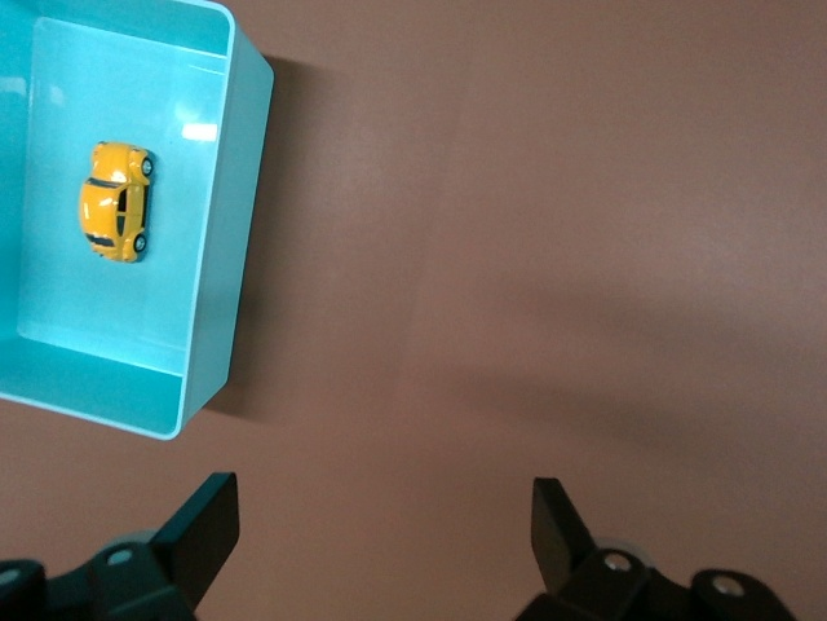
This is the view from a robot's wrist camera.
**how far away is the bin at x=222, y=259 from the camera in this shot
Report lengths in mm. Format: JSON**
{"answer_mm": 408}

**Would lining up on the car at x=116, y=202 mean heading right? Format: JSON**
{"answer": false}

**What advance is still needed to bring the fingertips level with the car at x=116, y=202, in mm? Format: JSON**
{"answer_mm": 278}

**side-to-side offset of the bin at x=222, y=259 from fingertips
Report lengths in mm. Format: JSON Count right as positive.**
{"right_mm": -149}

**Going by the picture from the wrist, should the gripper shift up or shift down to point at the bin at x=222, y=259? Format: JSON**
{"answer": "up"}

